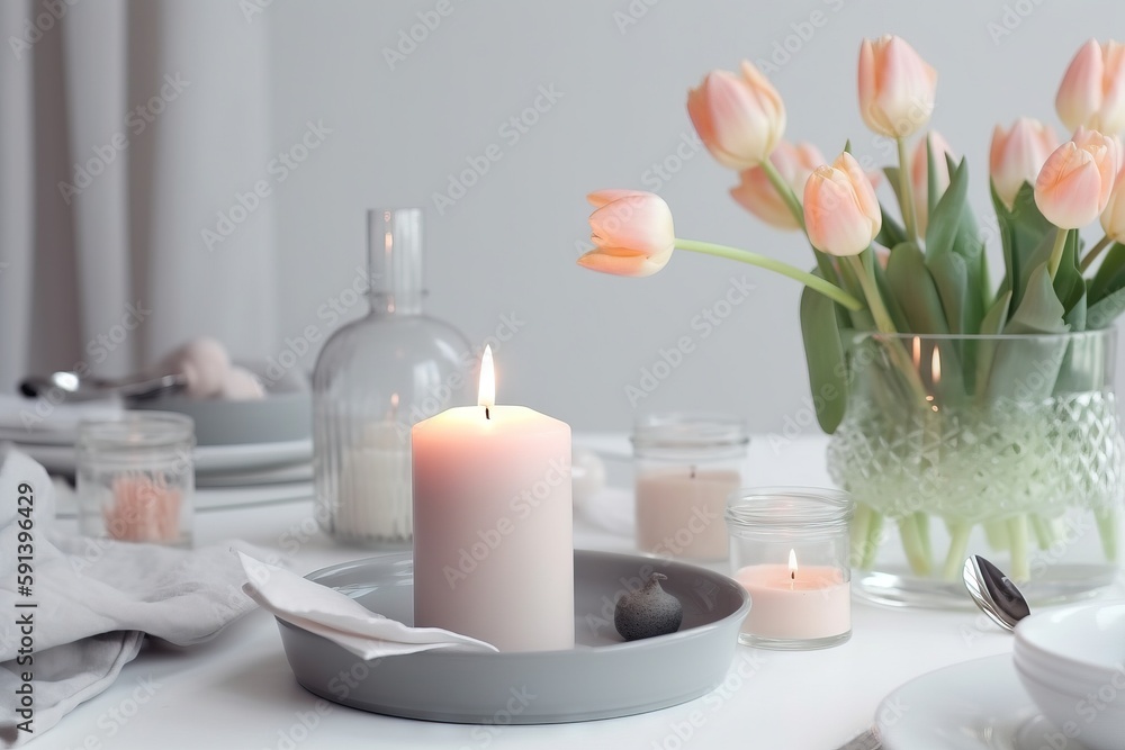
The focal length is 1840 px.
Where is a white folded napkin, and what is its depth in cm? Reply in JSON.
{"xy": [342, 615], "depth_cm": 79.0}
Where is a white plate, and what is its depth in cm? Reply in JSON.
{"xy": [201, 457], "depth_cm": 129.9}
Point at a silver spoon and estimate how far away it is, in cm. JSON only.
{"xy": [100, 387], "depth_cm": 157.5}
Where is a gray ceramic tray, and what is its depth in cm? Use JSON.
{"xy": [538, 671], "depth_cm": 79.0}
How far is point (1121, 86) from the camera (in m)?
0.976
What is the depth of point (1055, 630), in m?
0.755
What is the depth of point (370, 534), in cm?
113.0
